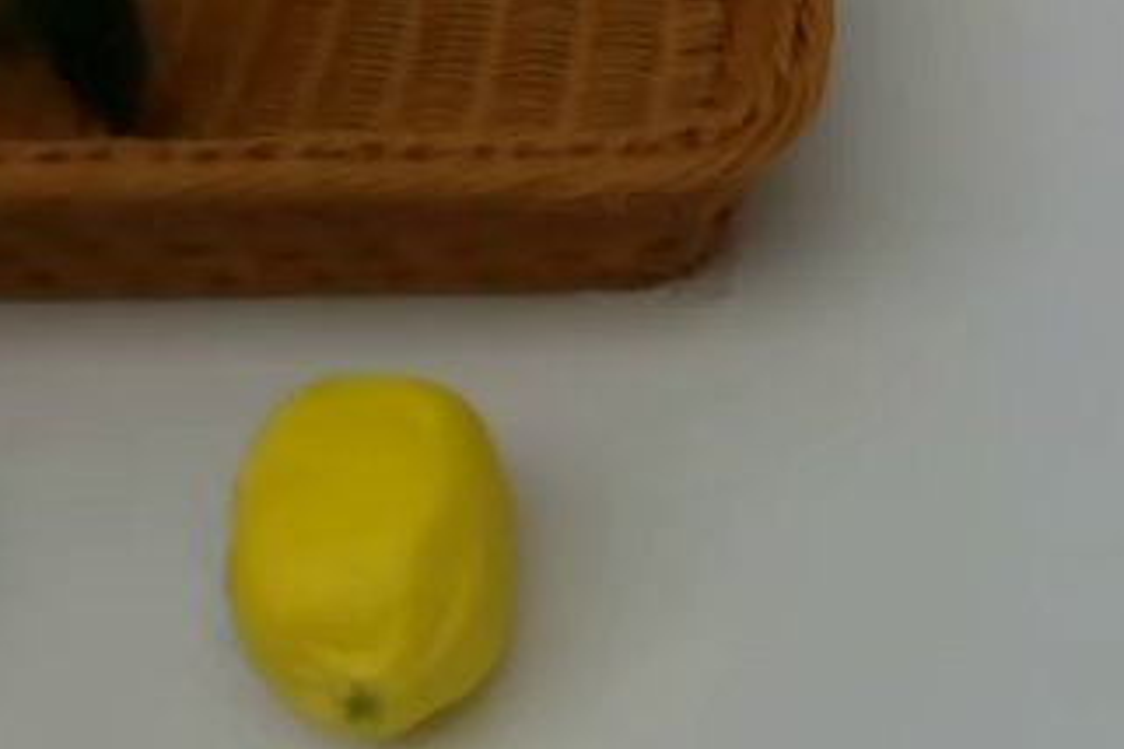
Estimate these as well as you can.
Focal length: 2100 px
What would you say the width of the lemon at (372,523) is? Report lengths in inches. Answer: 2.3 inches or so.
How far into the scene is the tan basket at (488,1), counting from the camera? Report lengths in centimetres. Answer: It's 62.4 centimetres away.
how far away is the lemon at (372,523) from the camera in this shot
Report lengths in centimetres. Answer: 42.6 centimetres or so.
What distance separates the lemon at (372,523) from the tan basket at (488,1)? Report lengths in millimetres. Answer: They're about 248 millimetres apart.
